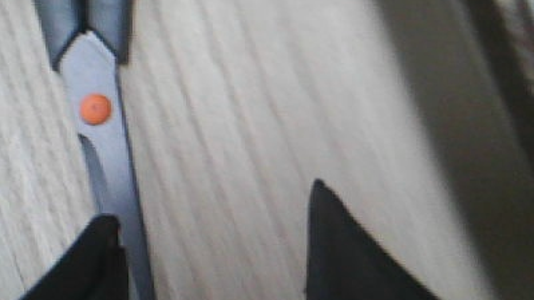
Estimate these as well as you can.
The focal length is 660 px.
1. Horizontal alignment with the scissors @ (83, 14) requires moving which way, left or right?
Left
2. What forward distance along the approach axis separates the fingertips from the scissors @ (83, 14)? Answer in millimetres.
Approximately 101 millimetres
